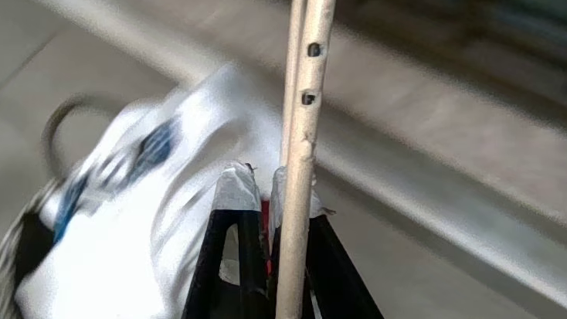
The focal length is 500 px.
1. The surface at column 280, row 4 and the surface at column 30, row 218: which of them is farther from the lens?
The surface at column 280, row 4, by depth.
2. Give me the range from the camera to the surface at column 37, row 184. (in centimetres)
About 94.8 centimetres.
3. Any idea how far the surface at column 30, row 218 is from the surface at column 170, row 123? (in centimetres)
About 24.1 centimetres.
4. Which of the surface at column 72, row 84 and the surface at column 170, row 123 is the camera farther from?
My answer is the surface at column 72, row 84.
